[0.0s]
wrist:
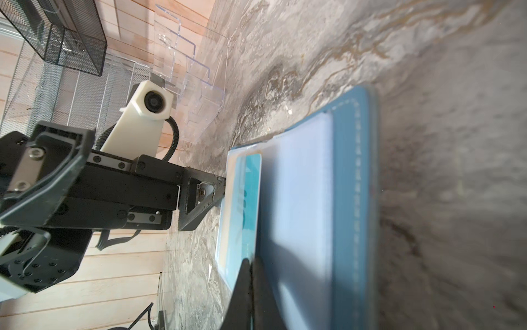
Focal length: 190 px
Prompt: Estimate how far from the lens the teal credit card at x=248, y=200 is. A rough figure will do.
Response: about 112 millimeters

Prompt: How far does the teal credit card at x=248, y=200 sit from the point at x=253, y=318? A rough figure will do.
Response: about 57 millimeters

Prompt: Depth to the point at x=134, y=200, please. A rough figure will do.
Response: about 171 millimeters

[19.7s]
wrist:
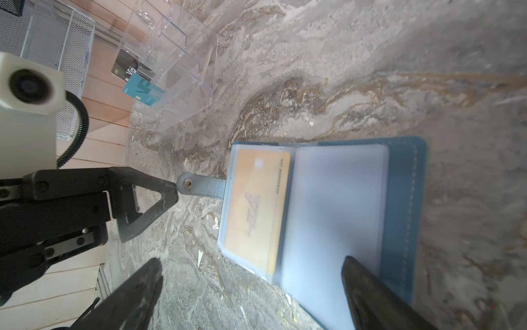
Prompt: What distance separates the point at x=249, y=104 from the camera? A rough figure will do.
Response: about 199 millimeters

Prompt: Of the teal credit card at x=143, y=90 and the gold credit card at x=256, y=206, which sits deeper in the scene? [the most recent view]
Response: the teal credit card

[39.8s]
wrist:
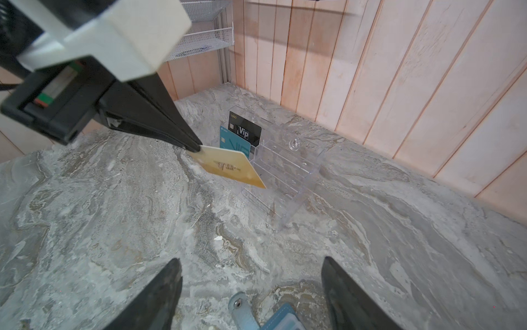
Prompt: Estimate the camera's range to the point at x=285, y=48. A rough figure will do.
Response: about 535 millimeters

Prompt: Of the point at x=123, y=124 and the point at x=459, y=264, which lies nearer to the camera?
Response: the point at x=123, y=124

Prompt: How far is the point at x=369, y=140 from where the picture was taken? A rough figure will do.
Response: about 479 millimeters

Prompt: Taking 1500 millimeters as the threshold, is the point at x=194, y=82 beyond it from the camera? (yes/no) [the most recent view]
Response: no

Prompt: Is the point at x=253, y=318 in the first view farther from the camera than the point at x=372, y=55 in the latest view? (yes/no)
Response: no

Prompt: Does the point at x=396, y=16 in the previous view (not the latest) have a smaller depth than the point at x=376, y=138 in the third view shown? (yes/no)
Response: yes

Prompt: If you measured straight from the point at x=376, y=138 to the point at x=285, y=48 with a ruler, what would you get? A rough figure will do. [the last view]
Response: about 337 millimeters

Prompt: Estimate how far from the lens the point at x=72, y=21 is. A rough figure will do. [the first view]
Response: about 485 millimeters

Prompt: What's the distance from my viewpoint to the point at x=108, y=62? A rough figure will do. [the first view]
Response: about 576 millimeters

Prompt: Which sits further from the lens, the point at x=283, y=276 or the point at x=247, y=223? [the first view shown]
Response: the point at x=247, y=223

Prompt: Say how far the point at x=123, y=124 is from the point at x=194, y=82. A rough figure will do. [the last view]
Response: about 623 millimeters

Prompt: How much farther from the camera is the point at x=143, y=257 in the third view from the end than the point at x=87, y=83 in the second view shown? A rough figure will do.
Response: 111 millimeters

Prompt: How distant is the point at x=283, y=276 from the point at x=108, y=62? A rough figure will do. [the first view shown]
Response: about 808 millimeters

